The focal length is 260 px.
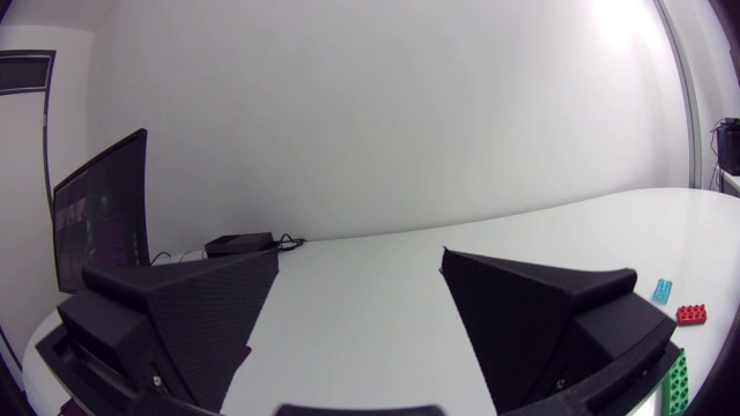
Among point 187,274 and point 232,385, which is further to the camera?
point 232,385

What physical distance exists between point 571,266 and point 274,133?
87.6cm

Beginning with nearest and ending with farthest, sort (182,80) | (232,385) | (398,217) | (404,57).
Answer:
(232,385) → (404,57) → (398,217) → (182,80)

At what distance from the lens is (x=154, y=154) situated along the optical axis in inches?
37.71

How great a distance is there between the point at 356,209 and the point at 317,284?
1.053 ft

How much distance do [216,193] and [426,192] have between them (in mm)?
758

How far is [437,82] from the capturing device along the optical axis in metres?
0.690

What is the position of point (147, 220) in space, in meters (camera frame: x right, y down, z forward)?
(-1.095, 0.167, 1.039)

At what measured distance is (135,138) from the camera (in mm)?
427

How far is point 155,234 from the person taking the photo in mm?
1040

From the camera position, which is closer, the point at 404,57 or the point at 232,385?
the point at 232,385

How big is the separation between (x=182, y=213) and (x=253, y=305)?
3.771ft

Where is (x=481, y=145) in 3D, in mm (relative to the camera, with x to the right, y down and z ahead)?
(360, -125, 698)

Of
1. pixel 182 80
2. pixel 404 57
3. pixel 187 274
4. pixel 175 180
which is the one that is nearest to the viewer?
pixel 187 274

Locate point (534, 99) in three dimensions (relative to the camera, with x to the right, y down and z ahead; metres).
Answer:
(0.536, -0.266, 0.632)

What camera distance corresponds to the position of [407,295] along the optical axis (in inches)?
17.09

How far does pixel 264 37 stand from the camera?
2.503ft

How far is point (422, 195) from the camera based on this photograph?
763 millimetres

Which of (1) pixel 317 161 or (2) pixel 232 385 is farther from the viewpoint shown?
(1) pixel 317 161

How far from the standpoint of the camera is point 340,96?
75.5 cm

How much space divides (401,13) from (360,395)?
89.0cm

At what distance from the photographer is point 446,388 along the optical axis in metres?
0.210

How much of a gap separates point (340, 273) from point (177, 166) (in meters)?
0.863
